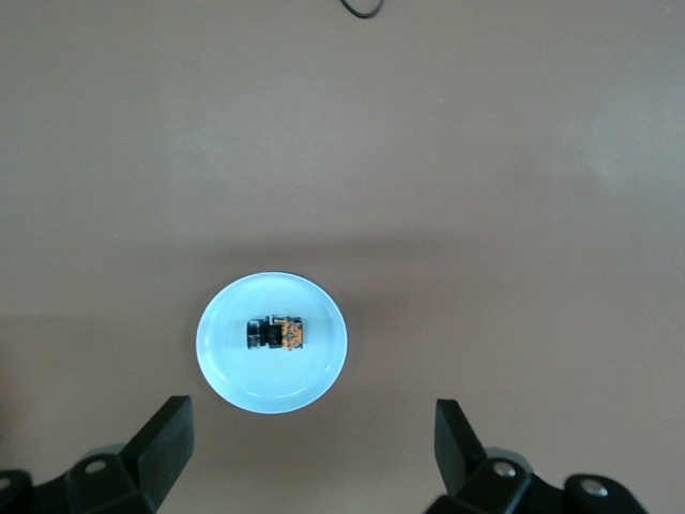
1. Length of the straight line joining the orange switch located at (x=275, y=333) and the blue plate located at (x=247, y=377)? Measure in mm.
81 mm
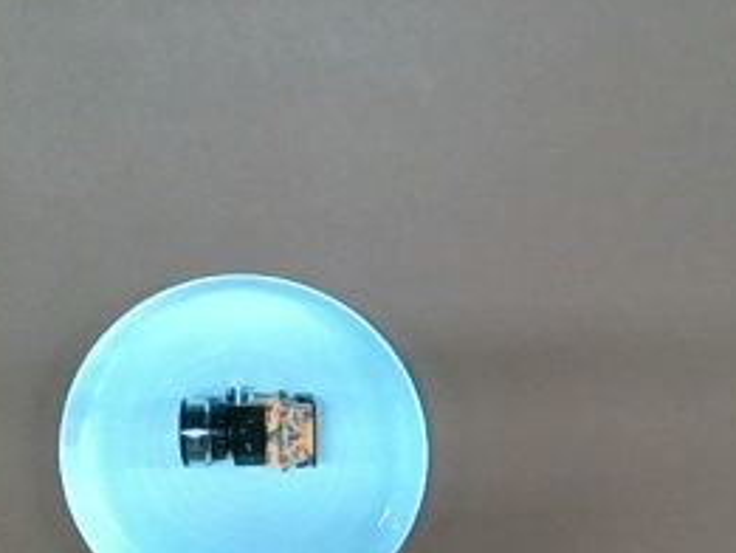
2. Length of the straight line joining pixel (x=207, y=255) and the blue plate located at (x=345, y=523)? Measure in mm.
155 mm
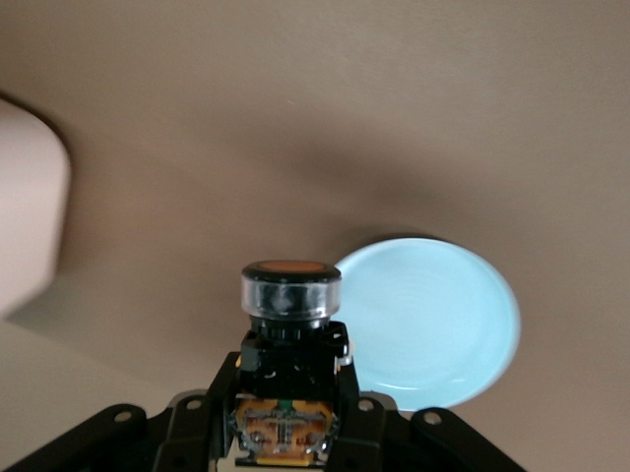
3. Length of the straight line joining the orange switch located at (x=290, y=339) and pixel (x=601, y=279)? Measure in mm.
322 mm
